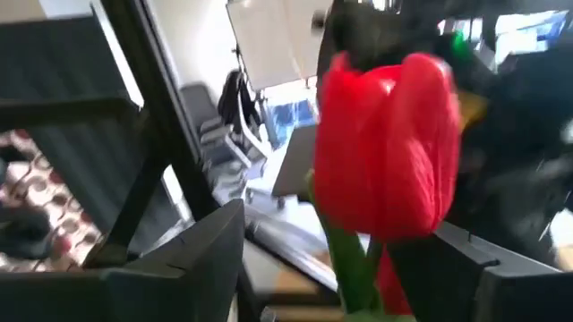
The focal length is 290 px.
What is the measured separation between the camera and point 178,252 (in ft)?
0.21

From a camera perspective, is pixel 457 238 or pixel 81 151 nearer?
pixel 457 238

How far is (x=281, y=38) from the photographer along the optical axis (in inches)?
104.64

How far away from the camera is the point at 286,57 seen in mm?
2722

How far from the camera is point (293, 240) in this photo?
0.40 m

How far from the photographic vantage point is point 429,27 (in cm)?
19.0

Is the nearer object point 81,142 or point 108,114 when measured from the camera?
point 108,114

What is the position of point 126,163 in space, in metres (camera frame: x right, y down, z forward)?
(-1.240, 0.018, 2.166)

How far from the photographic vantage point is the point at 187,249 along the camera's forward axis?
0.07 m

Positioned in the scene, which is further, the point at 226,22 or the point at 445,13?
the point at 226,22

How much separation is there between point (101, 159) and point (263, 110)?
61.10 inches

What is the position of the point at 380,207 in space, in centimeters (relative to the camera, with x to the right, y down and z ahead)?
(2.4, 1.2, 7.7)

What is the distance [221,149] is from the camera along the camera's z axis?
2334 millimetres

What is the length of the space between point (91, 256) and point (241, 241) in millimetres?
526

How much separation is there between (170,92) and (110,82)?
2.08 meters

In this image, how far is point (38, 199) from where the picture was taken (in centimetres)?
169.3

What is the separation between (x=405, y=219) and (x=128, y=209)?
1.664 ft
